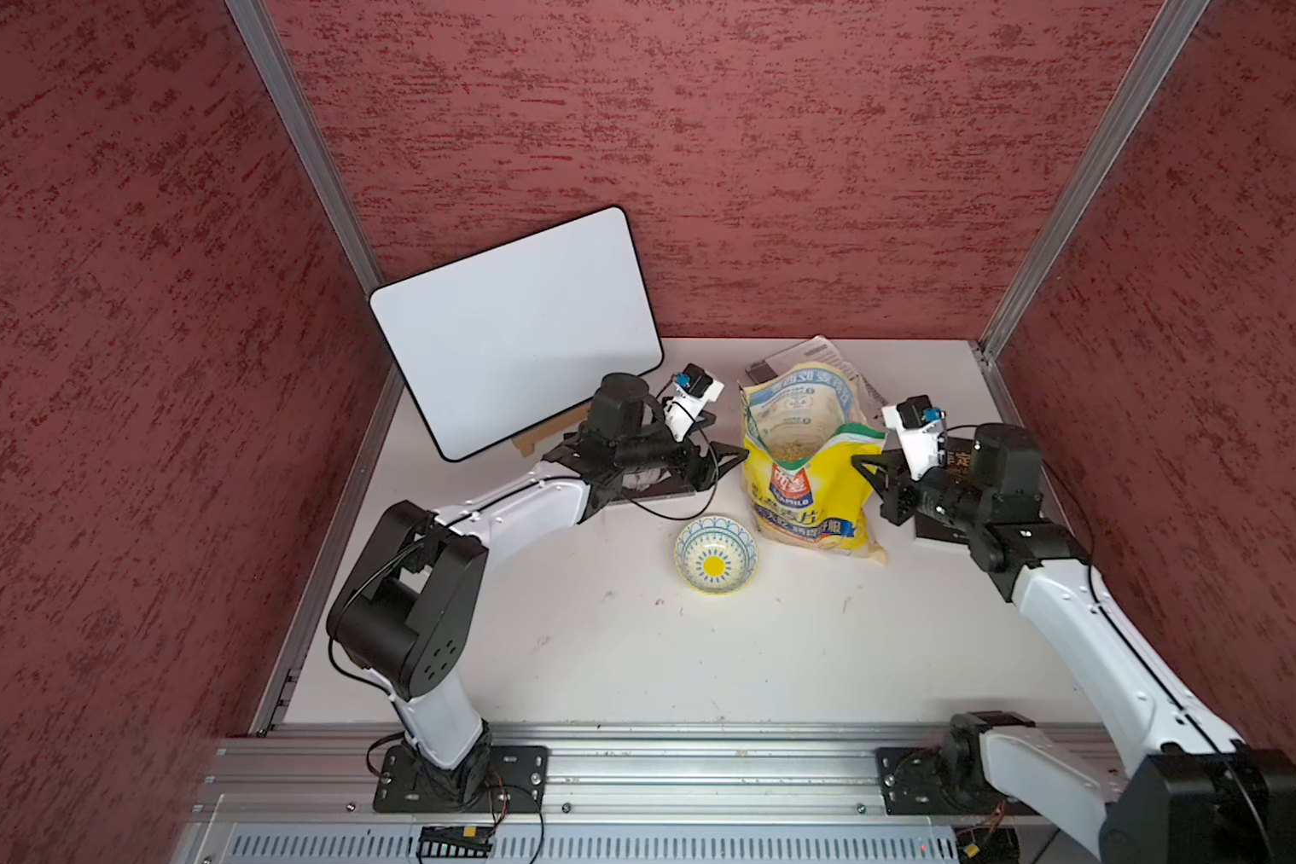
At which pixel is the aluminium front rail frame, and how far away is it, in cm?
(910, 800), 73.5 cm
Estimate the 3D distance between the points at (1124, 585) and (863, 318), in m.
0.612
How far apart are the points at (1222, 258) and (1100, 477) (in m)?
0.362
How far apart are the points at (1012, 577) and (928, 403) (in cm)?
20.9
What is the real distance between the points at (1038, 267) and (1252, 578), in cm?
59.6
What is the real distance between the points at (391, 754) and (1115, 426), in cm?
109.9
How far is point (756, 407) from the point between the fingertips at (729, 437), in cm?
5.5
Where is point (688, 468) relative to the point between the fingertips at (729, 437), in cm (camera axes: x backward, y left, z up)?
8.1, 5.9, -3.5
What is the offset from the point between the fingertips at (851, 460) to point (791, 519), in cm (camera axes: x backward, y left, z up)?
-3.2, 7.2, -8.5
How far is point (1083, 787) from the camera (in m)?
0.512
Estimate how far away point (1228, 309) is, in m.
0.748
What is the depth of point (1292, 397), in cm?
67.3
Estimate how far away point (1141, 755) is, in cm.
42.9
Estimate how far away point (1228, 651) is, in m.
0.743
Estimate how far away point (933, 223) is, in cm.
106.2
